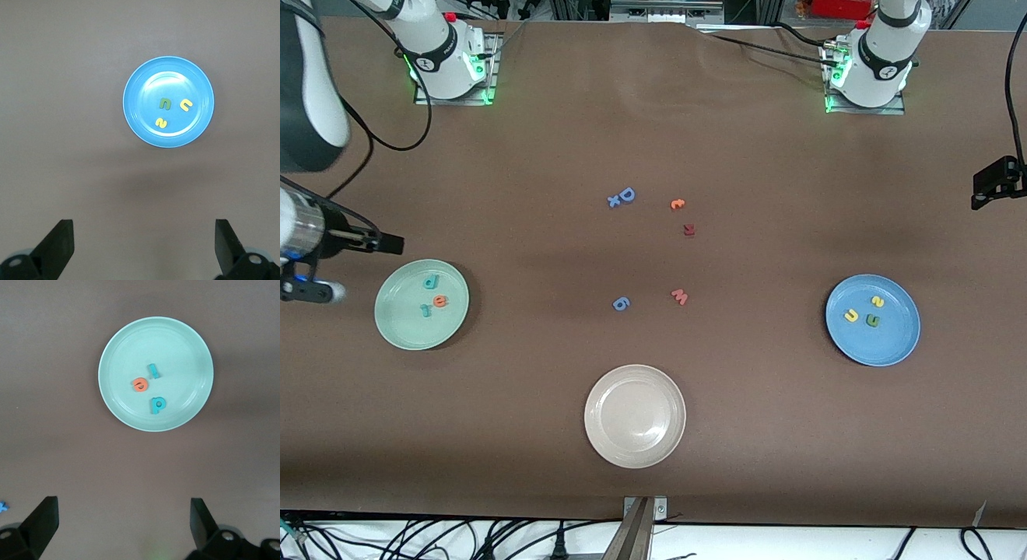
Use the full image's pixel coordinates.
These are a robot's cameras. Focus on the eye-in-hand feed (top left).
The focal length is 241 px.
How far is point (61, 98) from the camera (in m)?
0.54
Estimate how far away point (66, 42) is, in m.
0.52
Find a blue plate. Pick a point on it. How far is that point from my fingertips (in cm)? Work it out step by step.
Where the fingertips would meet: at (145, 224), depth ≈ 16.4 cm
Blue plate: at (142, 94), depth ≈ 53.3 cm
Forward = object depth − fingertip depth = 53.3 − 16.4 = 36.9 cm
Right of the fingertips ≈ -2.9 cm
Down from the fingertips ≈ -15.0 cm
Distance = √(forward² + right² + down²) = √(36.9² + (-2.9)² + (-15.0)²) = 39.9 cm
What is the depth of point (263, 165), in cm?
57.1
